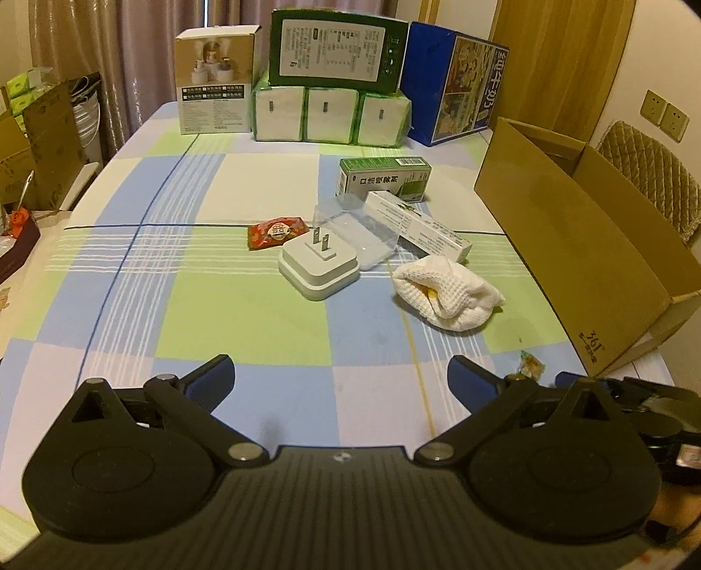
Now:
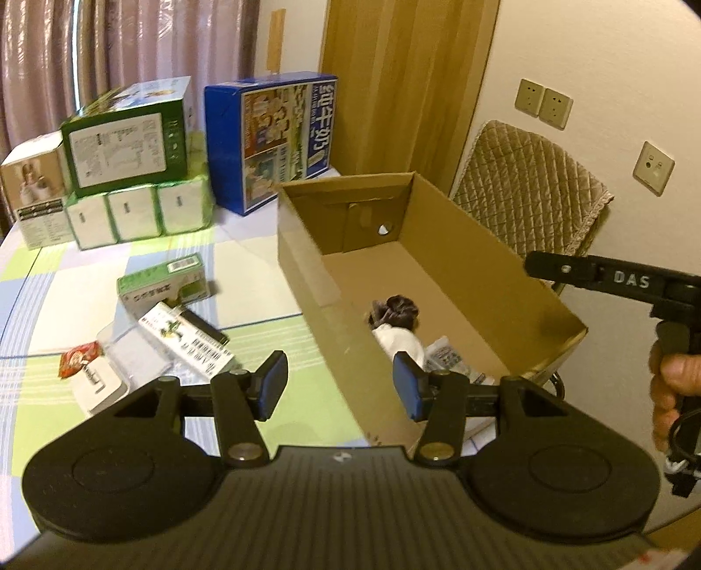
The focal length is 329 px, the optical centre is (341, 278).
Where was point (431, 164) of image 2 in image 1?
hidden
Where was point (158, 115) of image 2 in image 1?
[383, 29]
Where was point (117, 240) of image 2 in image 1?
[302, 138]
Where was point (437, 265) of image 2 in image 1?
hidden
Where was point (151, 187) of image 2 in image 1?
[357, 94]
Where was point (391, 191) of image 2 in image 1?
[571, 153]
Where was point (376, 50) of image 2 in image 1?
[537, 34]
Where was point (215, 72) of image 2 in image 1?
hidden
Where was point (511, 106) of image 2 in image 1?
[637, 112]
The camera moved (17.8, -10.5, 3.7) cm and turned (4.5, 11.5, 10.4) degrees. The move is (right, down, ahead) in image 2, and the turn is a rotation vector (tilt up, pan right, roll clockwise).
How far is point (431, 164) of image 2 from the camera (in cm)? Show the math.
In image 1: hidden, so can't triangulate
Depth by eye: about 94.8 cm
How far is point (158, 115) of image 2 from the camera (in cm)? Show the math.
In image 1: (383, 29)
Lens distortion: too large to triangulate
Depth by eye: about 37.2 cm
